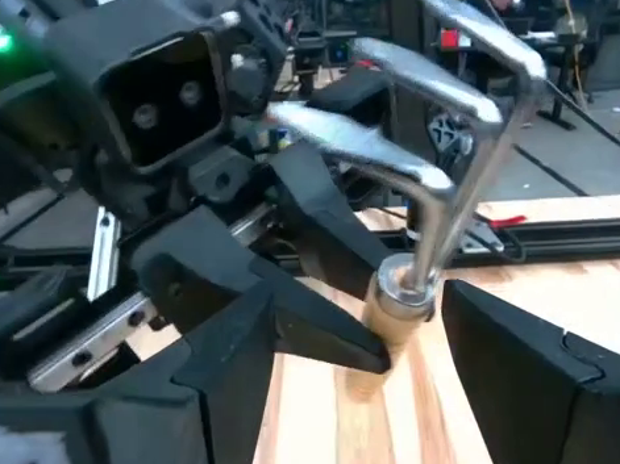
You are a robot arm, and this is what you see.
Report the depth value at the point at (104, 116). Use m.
around 0.13 metres
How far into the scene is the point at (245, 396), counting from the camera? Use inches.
around 3 inches
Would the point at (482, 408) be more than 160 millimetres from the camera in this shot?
nope
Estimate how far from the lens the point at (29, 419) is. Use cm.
around 3 centimetres
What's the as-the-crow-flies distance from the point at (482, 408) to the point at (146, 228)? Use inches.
around 5 inches
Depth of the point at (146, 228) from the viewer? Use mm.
around 155 millimetres
